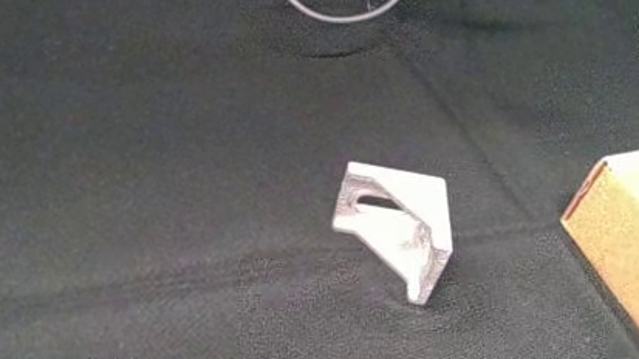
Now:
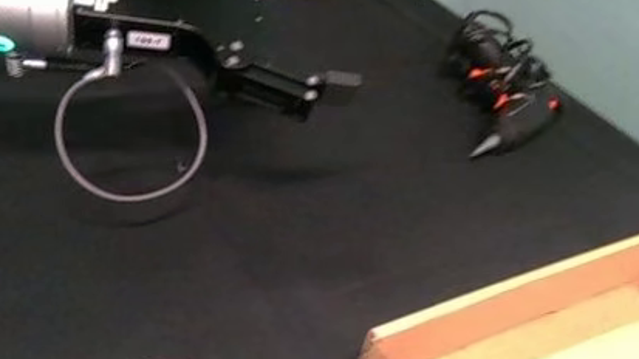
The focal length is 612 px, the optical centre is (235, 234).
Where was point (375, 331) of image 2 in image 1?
[607, 160]
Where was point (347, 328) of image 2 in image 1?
[554, 174]
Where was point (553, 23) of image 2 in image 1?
out of view
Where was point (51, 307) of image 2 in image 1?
[247, 120]
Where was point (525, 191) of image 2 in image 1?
out of view
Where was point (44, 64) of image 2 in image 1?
out of view
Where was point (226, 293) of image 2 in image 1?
[423, 127]
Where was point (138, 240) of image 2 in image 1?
[330, 70]
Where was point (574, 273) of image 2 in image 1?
out of view
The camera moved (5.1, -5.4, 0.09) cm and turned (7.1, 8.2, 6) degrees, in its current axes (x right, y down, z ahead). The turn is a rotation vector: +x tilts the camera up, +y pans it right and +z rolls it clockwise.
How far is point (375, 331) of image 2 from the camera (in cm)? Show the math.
Match in image 1: (607, 160)
Lens distortion: small
Without the rotation = (607, 160) rotated by (-7.1, -8.2, -6) degrees = (488, 208)
Shift in y = 208 − 331 = -123 px
Pixels from centre = 208 − 234 = -26 px
Depth = (focal length × move down − pixels from centre × move ahead) / shift = (612 × (-5.4) − (-26) × 0.09) / (-123) = (-3304.8 − (-2.34)) / (-123) = -3302.46 / (-123) = 26.8 cm
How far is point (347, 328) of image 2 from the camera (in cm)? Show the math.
Match in image 1: (554, 174)
Lens distortion: small
Without the rotation = (554, 174) rotated by (-7.1, -8.2, -6) degrees = (444, 225)
Shift in y = 225 − 328 = -103 px
Pixels from centre = 225 − 234 = -9 px
Depth = (focal length × move down − pixels from centre × move ahead) / shift = (612 × (-5.4) − (-9) × 0.09) / (-103) = (-3304.8 − (-0.81)) / (-103) = -3303.99 / (-103) = 32.1 cm
